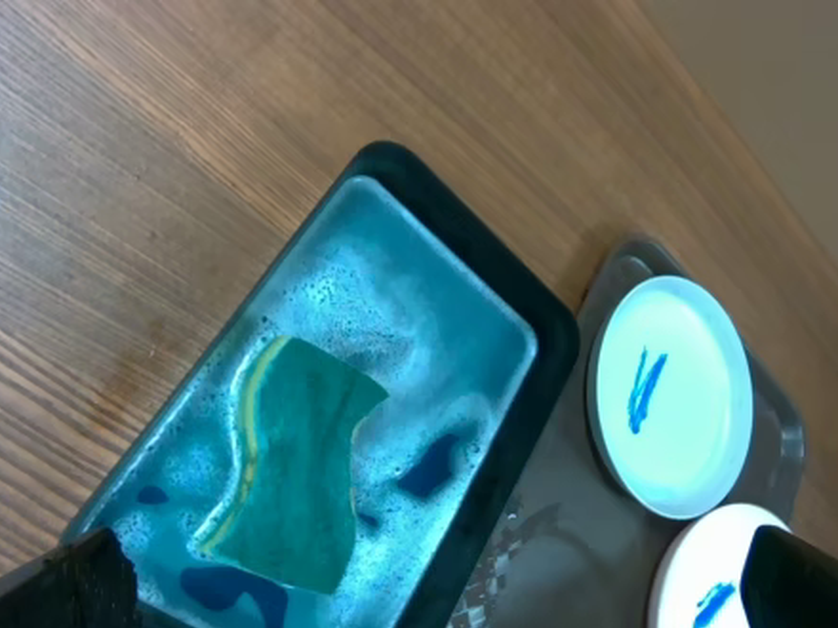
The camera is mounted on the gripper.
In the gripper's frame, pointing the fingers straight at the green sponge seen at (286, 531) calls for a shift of 7.8cm left and 15.7cm down.
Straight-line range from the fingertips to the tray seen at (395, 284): 28.6cm.
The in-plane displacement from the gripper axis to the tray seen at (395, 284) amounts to 2.6cm left and 6.0cm down.
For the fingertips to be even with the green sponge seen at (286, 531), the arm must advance 17.4cm.
